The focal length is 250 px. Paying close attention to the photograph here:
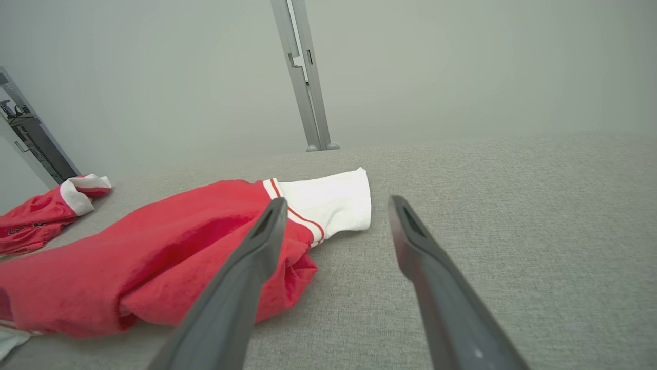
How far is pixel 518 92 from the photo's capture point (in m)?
0.610

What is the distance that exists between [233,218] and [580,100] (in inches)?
32.63

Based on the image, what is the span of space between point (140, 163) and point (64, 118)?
304 millimetres

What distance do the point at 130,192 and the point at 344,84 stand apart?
1.737 feet

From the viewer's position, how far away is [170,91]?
75.2 centimetres

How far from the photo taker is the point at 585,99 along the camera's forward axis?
590 mm

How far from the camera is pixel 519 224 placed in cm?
21.9

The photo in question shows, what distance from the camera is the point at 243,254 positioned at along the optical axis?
0.259 feet

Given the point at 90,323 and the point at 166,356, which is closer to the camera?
the point at 166,356

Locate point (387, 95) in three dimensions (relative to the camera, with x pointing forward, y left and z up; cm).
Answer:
(66.4, -15.7, 23.3)

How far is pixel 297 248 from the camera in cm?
18.5

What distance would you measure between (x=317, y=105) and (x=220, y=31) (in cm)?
30.8

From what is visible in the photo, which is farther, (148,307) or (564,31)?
(564,31)

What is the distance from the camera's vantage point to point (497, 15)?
53.3cm

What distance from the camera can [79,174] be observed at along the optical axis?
1.003 meters

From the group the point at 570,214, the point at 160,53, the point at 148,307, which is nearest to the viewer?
the point at 148,307

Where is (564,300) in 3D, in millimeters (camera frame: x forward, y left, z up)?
(161, -157, -77)
